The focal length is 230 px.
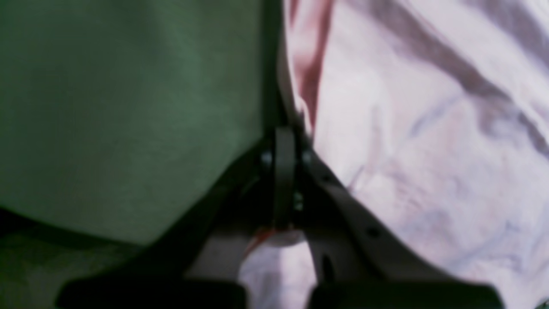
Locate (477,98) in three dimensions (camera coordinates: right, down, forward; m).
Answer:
(0.128, -0.037, 0.148)

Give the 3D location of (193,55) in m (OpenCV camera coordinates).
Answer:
(-0.036, -0.043, 0.098)

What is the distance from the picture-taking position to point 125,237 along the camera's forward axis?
105 mm

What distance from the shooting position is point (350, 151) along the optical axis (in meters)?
0.13

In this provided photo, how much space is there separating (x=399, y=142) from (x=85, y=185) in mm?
160

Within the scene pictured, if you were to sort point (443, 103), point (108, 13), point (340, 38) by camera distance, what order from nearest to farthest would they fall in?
point (108, 13), point (340, 38), point (443, 103)

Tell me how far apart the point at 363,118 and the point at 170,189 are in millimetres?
105

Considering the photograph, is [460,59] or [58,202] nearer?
[58,202]

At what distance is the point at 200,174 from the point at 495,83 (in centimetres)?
18.2

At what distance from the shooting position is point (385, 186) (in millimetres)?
143

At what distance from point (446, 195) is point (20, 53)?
22.8 cm

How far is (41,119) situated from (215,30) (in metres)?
0.08

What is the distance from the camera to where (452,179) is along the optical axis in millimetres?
154

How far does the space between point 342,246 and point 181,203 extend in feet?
0.25

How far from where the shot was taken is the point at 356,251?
59mm

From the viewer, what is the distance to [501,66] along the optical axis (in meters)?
0.14

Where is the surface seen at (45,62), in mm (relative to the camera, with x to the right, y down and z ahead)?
(-88, -36, 86)

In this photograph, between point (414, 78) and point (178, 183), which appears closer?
point (178, 183)

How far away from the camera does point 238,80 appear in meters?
0.10

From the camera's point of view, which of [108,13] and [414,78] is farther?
[414,78]

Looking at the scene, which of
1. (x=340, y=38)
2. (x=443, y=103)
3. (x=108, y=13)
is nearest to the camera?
(x=108, y=13)

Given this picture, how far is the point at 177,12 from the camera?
0.09 m

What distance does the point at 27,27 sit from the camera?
8.3cm
